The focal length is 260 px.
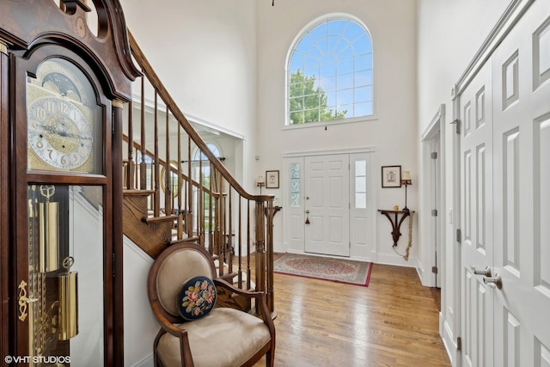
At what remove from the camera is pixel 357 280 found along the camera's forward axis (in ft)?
12.3

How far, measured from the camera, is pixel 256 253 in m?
2.47

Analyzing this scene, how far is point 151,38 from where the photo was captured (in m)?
3.20

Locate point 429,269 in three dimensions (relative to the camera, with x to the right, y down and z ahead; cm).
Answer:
(207, 115, 353)

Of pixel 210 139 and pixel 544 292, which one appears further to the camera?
pixel 210 139

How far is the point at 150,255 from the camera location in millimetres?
1763

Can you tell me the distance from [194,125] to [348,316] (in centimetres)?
342

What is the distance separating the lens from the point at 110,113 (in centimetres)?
116

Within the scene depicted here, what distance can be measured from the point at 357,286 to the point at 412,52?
3.93m

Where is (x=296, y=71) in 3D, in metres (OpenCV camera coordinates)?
(0.46, -2.36, 5.56)

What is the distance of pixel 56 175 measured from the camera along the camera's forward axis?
0.96 meters

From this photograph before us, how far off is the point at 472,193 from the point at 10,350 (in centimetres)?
230

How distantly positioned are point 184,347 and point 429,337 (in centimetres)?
215

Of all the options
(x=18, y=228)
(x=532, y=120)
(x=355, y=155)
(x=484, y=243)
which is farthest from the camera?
(x=355, y=155)

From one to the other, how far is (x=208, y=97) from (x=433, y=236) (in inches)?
153

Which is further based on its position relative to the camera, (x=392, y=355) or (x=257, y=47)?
(x=257, y=47)

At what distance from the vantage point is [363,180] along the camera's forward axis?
4828 millimetres

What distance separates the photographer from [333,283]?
3.67 metres

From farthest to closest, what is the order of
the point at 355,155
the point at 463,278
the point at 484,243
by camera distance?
the point at 355,155 → the point at 463,278 → the point at 484,243

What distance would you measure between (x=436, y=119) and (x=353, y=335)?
225 centimetres

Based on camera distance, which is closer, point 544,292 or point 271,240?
point 544,292

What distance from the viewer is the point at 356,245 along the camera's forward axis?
484 centimetres

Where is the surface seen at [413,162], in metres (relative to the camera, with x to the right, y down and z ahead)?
(2.35, -0.35, 4.46)
